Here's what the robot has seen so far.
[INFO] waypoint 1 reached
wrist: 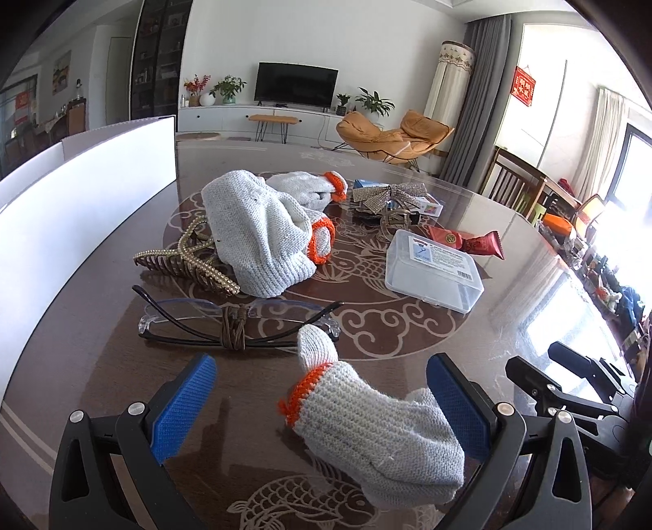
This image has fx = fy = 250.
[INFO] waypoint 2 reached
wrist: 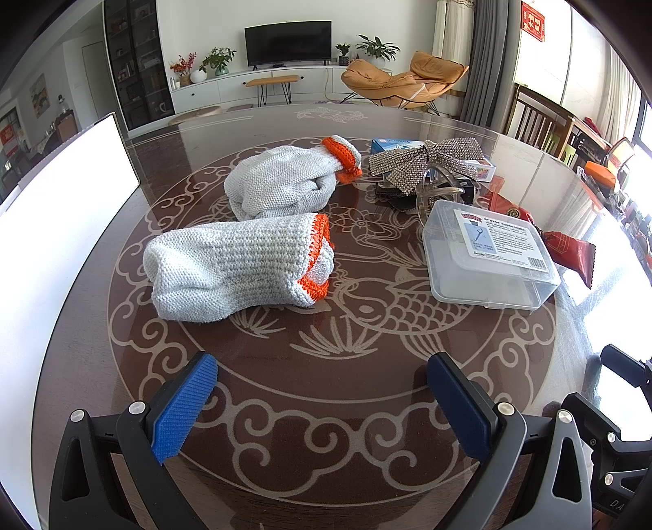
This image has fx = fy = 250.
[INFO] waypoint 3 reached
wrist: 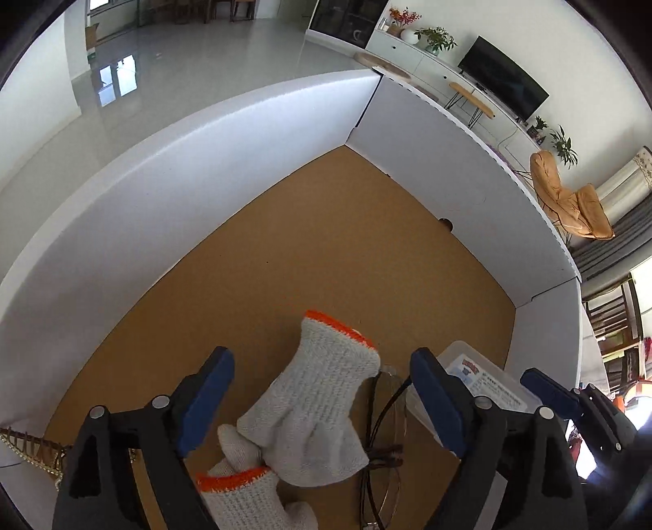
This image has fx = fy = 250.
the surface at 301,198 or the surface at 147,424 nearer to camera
surface at 147,424
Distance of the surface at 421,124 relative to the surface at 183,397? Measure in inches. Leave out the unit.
11
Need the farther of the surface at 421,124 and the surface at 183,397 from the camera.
surface at 421,124
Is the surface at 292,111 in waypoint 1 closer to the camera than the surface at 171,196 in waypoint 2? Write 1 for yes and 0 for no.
0
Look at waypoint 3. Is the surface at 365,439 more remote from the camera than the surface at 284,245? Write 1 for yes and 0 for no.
0
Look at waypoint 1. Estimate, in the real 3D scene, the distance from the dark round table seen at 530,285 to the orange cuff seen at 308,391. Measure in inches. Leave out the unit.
17
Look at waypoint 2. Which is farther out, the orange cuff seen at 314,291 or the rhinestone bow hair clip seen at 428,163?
rhinestone bow hair clip
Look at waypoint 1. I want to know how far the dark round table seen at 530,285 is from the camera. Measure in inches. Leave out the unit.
13
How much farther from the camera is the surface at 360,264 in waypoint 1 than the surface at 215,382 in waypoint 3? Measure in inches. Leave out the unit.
7
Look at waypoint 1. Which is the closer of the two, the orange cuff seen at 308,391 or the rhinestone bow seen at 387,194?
orange cuff
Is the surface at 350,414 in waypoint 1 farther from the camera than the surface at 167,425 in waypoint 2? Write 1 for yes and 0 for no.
1
